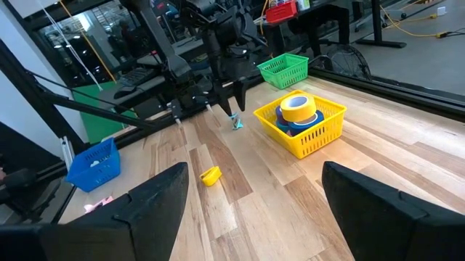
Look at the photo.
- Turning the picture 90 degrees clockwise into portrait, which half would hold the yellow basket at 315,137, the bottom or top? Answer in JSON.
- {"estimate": "bottom"}
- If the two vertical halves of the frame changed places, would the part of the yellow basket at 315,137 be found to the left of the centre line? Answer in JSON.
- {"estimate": "yes"}
